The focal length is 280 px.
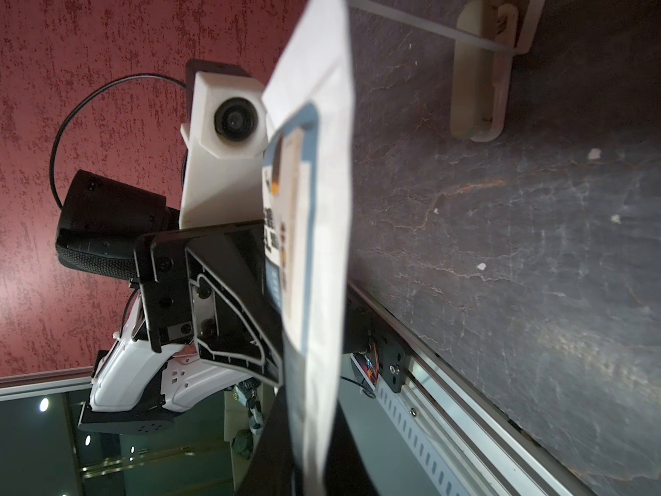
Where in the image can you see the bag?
(318, 258)

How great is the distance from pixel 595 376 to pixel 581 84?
7.60 inches

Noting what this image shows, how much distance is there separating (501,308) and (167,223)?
0.297 m

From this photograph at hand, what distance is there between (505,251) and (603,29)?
0.157m

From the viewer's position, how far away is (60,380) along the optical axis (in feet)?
1.842

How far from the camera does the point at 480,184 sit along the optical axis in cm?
29.0

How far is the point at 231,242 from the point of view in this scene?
138mm

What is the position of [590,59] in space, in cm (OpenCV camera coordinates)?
(18.1, -12.3, 21.3)

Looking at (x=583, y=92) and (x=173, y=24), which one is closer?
(x=583, y=92)

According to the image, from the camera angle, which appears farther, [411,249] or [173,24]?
[173,24]

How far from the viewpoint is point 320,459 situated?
6.4 cm

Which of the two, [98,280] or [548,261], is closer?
[548,261]

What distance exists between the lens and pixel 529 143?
9.78 inches

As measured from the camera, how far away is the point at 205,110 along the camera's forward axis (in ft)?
0.379

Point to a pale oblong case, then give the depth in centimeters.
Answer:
(482, 87), 24.9 centimeters

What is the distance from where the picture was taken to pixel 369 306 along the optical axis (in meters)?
0.468

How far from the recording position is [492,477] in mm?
284

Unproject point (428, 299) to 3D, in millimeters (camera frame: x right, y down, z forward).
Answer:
(117, 58, 355)

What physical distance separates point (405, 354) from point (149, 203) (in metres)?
0.335
